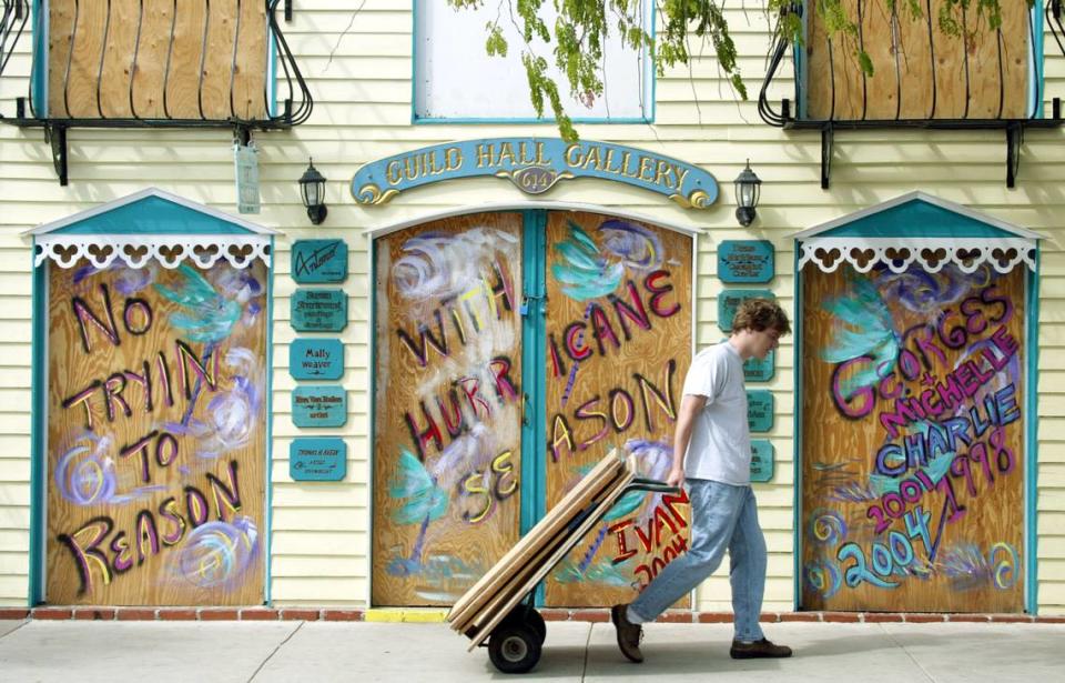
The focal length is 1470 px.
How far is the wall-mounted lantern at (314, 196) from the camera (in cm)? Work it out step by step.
Endpoints: (310, 158), (313, 224)
Physical size: about 39.5 cm
Apparent size = sqrt((313 - 310)^2 + (224 - 158)^2) = 66 px
Depth = focal length * physical size / apparent size = 1470 * 39.5 / 66 = 879.8 cm
